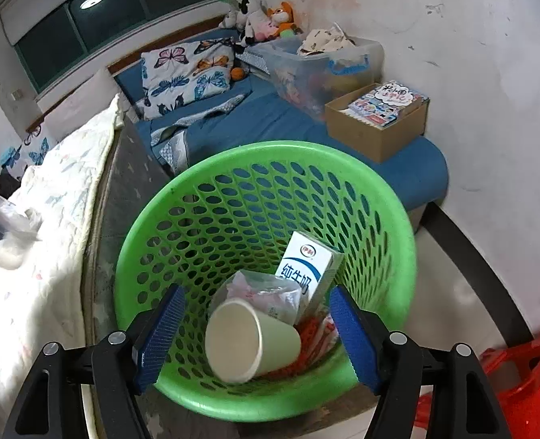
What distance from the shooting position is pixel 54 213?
254 mm

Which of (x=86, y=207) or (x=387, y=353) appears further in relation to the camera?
(x=86, y=207)

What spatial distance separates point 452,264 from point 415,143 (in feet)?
1.528

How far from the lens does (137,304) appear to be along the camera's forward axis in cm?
19.6

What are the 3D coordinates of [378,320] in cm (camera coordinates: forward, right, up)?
(8.7, 4.4, -4.0)

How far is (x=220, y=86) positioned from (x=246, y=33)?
381 mm

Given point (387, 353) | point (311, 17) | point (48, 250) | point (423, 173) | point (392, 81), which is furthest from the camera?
point (311, 17)

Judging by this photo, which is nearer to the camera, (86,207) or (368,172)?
(368,172)

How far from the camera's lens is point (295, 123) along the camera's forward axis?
0.804 metres

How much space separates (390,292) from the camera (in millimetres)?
151

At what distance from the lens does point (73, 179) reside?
0.994ft

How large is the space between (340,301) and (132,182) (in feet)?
1.255

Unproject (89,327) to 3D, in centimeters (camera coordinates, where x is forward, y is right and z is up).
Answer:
(14.3, -14.1, -8.5)

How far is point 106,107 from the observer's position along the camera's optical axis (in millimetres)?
1180

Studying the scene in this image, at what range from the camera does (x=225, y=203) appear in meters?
0.317

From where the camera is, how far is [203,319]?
30.5 cm

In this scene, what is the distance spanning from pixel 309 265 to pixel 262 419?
0.664 ft

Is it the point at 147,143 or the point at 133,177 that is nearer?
the point at 133,177

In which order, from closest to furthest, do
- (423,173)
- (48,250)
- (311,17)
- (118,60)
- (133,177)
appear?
(48,250) < (133,177) < (423,173) < (311,17) < (118,60)

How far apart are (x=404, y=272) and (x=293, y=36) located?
1.091 metres

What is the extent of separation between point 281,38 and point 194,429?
1205 mm

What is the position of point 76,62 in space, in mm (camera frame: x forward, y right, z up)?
(1442, -1813, 1519)

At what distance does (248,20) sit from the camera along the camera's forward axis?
110.2 cm
